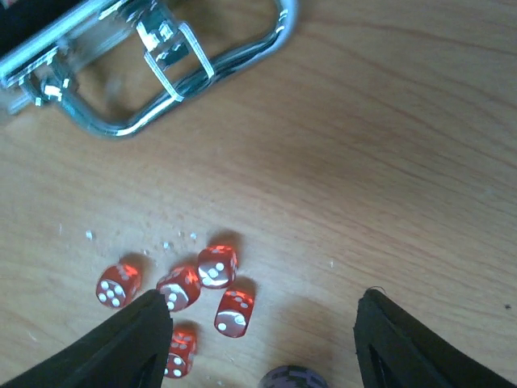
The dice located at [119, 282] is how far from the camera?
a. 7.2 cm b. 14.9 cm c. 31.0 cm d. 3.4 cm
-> b
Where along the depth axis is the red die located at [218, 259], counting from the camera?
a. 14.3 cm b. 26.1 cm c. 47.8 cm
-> a
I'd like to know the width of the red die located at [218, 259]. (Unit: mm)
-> 17 mm
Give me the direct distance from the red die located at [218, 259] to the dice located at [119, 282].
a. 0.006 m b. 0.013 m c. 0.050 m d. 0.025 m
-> c
